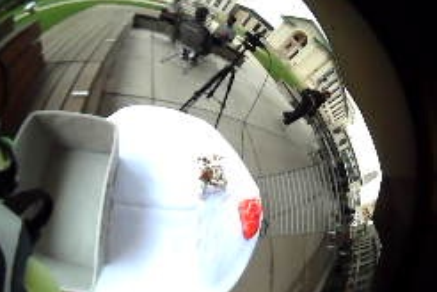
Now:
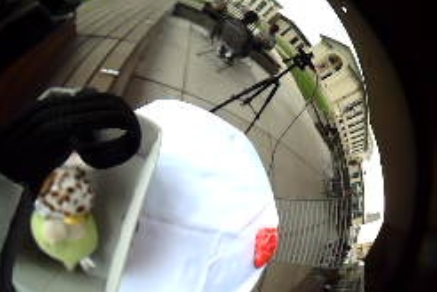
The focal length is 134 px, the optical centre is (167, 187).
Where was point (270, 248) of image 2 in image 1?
[255, 216]
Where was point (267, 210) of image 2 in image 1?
[244, 182]
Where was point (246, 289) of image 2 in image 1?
[242, 262]
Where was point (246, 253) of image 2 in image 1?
[232, 225]
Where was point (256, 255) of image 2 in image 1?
[244, 226]
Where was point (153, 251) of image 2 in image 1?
[139, 235]
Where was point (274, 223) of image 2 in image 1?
[254, 193]
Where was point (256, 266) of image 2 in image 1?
[247, 237]
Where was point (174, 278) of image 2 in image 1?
[165, 258]
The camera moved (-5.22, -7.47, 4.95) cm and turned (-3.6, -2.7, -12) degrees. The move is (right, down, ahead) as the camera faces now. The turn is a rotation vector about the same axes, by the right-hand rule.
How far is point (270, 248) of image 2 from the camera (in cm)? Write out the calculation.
Same point in image 1: (255, 216)
Lens distortion: too large to triangulate
Depth by eye ≈ 40.3 cm
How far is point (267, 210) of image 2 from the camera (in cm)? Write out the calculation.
Same point in image 1: (244, 182)
Lens distortion: too large to triangulate
Depth by eye ≈ 46.2 cm
